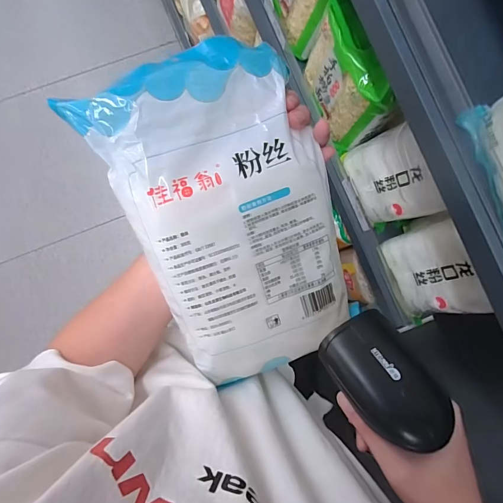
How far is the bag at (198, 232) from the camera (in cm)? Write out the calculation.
Endpoints: (150, 63), (276, 367)
Physical size ≈ 26.6 cm
Size in the image = √((276 - 150)² + (367 - 63)²) = 329 px
Focal length ≈ 360 px
Depth = focal length × physical size / size in the image = 360 × 26.6 / 329 = 29.1 cm
